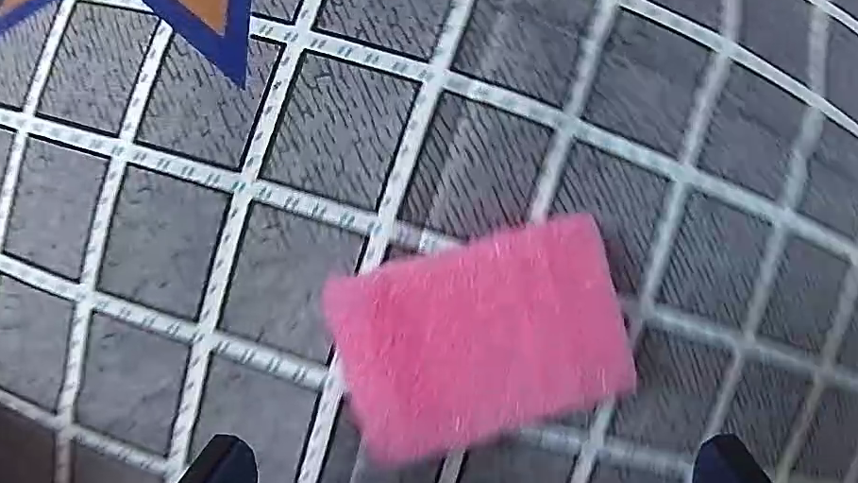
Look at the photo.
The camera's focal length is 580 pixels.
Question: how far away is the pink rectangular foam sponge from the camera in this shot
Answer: 13 cm.

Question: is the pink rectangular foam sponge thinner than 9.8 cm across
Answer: Yes.

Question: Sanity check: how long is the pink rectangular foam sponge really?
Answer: 7 cm.

